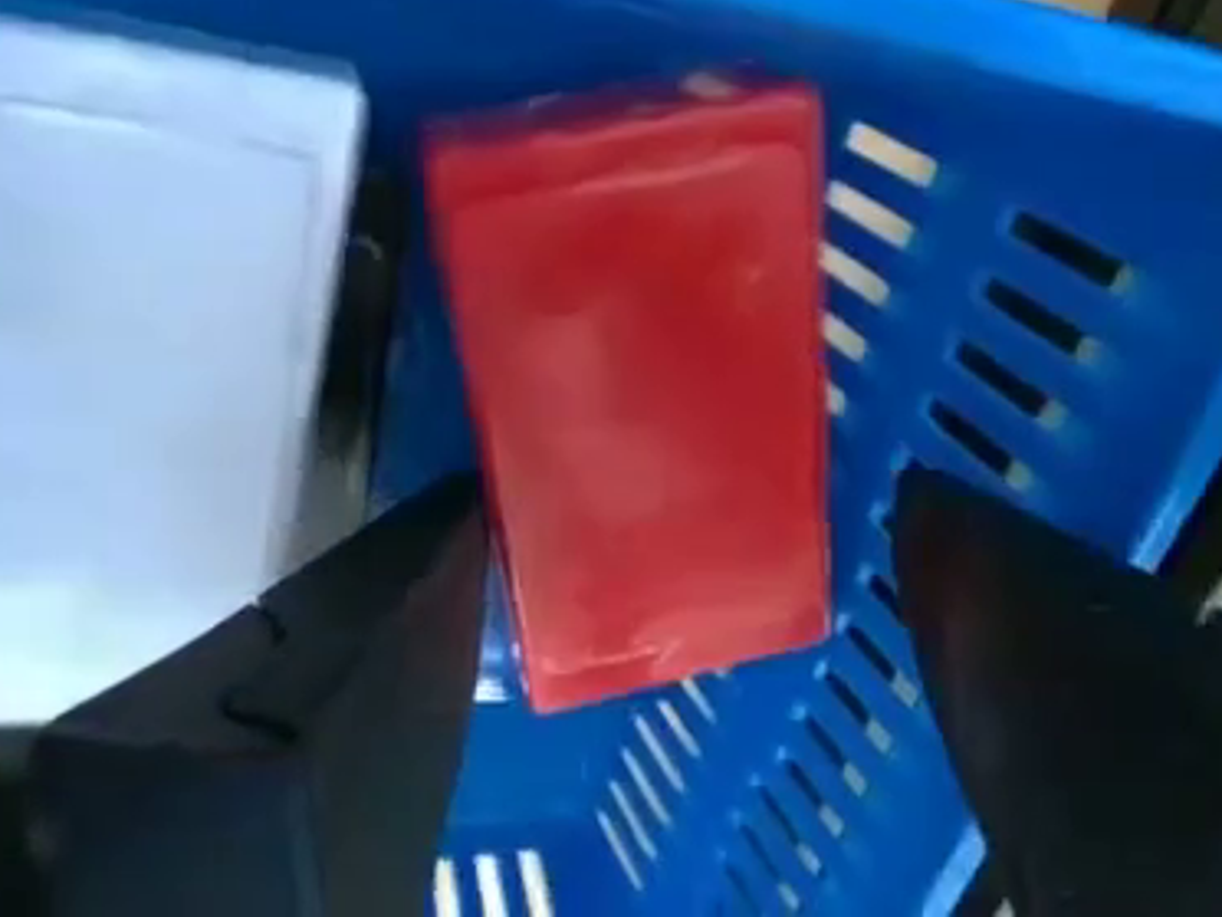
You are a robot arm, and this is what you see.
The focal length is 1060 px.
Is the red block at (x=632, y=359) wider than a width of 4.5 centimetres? no
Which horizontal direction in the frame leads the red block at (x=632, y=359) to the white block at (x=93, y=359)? left
